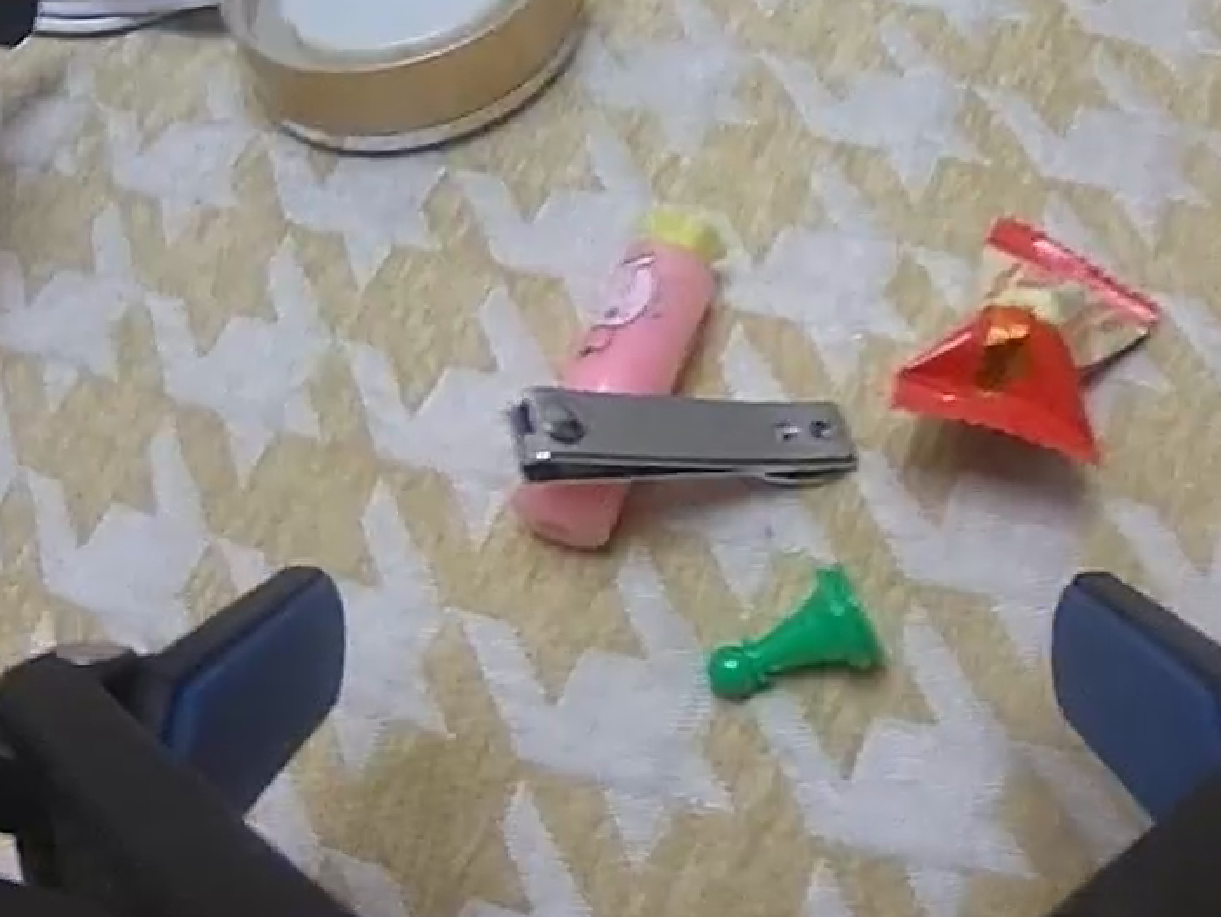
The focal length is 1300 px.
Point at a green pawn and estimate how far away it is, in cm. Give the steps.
Position in the image: (823, 634)
Endpoints: (710, 685), (864, 612)
Size in the image = sqrt((864 - 710)^2 + (685 - 612)^2) = 170 px
Physical size: about 2.5 cm
Depth = focal length * physical size / size in the image = 1300 * 2.5 / 170 = 19.1 cm
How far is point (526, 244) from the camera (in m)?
0.245
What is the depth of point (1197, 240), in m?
0.234
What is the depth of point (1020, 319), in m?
0.198
